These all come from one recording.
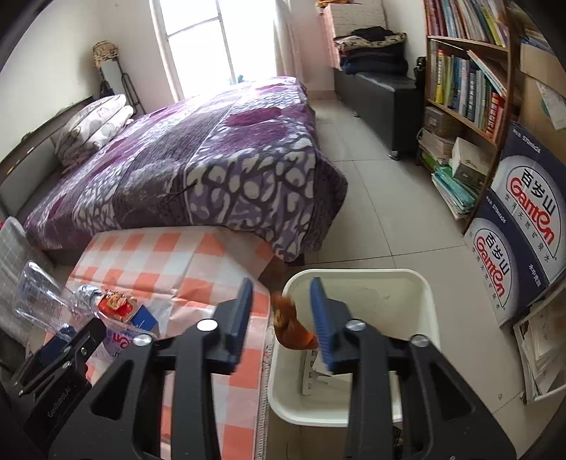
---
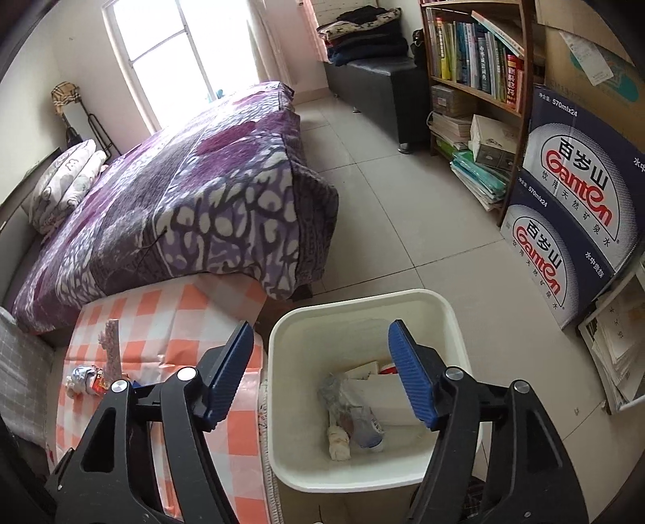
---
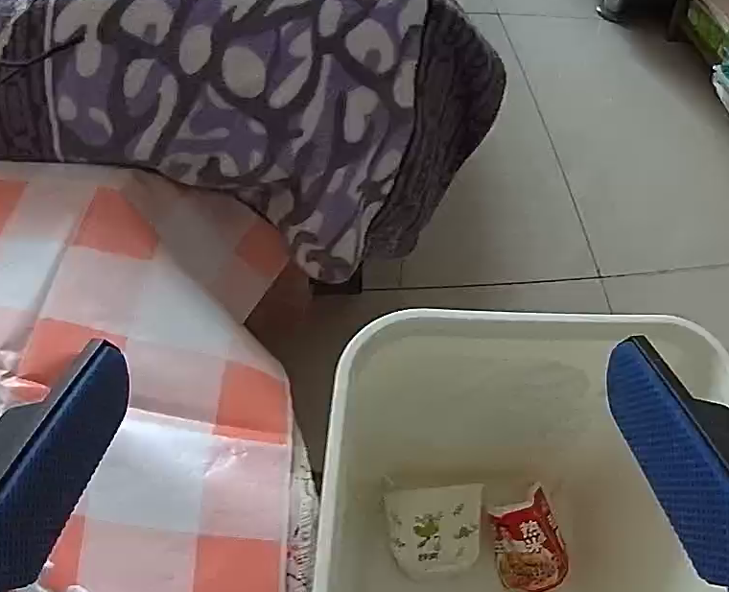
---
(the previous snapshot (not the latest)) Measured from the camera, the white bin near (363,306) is 30.2 cm away.
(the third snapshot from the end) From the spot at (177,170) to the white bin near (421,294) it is 53.8 cm.
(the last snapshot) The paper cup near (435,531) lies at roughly 45.6 cm from the camera.
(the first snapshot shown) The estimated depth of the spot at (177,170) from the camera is 44.5 cm.
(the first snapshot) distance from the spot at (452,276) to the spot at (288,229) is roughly 54.8 cm
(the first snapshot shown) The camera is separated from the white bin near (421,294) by 27.6 cm.
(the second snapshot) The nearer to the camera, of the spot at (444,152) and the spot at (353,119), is the spot at (444,152).
